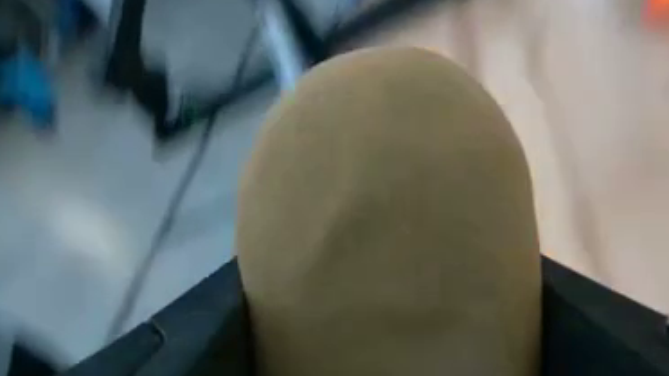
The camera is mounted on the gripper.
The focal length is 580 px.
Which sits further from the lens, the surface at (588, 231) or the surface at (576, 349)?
That would be the surface at (588, 231).
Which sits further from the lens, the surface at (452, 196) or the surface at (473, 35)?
That would be the surface at (473, 35).
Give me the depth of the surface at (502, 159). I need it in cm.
Maybe 8.1 centimetres.
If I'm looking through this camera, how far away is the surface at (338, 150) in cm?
It's roughly 8.0 centimetres from the lens.
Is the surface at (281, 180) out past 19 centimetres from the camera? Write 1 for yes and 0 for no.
0
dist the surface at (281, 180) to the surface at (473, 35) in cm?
approx 49.8 centimetres
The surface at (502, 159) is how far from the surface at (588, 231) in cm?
~27.0 centimetres
